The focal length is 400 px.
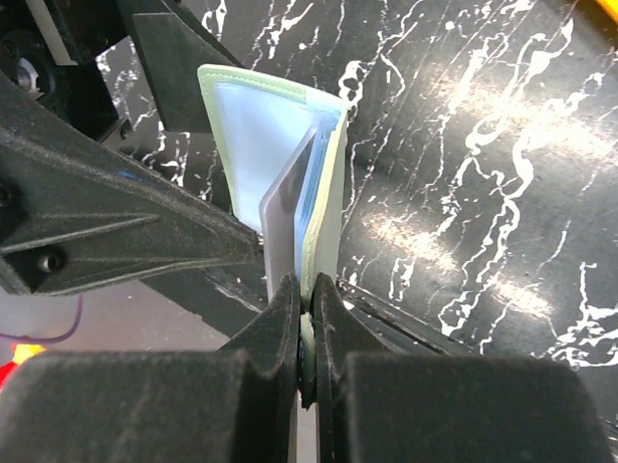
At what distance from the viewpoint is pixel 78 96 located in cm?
18.2

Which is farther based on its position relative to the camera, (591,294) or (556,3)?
(591,294)

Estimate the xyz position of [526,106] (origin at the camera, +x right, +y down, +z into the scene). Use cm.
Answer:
(18.4, -10.6, 33.1)

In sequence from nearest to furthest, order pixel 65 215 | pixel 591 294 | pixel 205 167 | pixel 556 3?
pixel 65 215
pixel 556 3
pixel 591 294
pixel 205 167

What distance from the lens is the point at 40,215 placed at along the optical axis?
130 mm

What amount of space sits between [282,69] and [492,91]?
19.9cm

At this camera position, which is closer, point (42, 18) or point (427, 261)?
point (42, 18)

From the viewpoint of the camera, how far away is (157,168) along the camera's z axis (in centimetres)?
46.9

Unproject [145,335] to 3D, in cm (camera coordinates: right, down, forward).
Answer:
(-21.9, 14.0, 52.7)

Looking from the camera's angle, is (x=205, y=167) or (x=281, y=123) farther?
(x=205, y=167)

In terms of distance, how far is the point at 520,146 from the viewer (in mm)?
337

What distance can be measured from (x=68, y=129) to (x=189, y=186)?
352mm

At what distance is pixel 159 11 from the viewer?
7.06 inches

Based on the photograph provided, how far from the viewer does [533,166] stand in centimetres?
33.7

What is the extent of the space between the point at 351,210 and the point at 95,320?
403 millimetres

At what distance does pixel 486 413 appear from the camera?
3.1 centimetres

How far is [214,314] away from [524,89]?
40.0 centimetres

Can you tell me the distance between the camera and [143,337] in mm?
528

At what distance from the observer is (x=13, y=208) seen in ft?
0.409

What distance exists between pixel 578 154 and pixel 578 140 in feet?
0.038

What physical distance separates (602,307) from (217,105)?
359 millimetres

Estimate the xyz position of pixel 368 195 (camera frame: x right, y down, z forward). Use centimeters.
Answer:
(5.9, -3.6, 39.0)

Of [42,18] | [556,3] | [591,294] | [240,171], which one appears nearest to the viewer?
[42,18]
